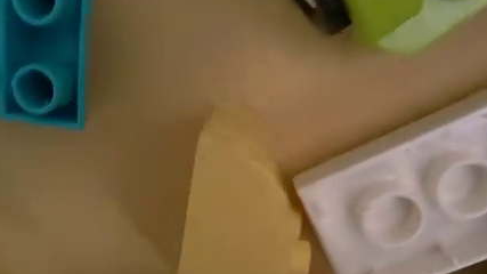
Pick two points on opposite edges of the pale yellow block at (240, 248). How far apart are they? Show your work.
Physical size ~ 2.5 cm
Edge pixels: (183, 239), (309, 259)
Apparent size = sqrt((309 - 183)**2 + (259 - 239)**2) = 128 px
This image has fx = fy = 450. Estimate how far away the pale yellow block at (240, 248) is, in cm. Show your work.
Depth = focal length * physical size / apparent size = 450 * 2.5 / 128 = 8.8 cm
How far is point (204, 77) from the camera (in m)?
0.104
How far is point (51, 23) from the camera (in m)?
0.085
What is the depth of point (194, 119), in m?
0.107
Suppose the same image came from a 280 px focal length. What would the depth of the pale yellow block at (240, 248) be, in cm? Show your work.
Depth = focal length * physical size / apparent size = 280 * 2.5 / 128 = 5.5 cm
